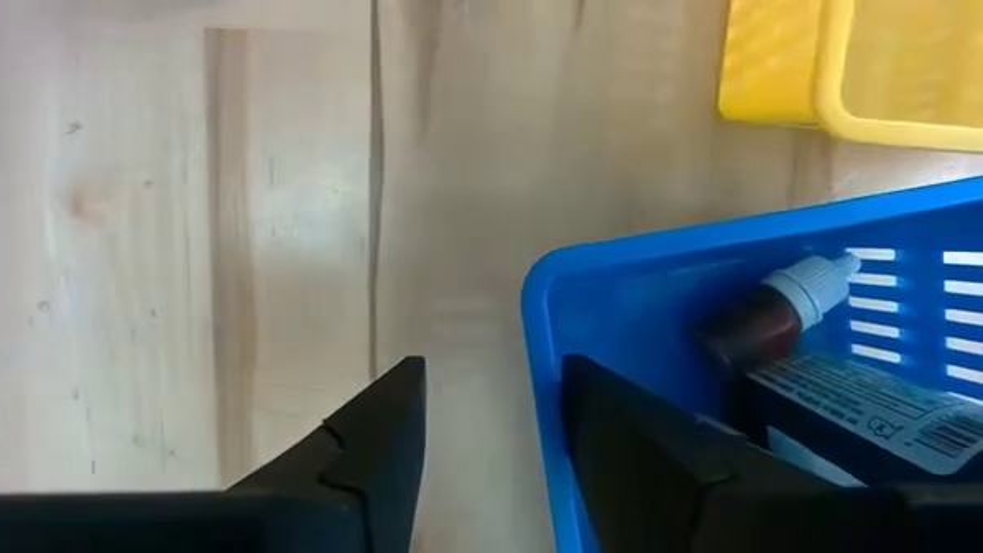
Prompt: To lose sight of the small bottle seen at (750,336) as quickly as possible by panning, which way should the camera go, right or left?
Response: left

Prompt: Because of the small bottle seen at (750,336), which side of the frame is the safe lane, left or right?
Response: left

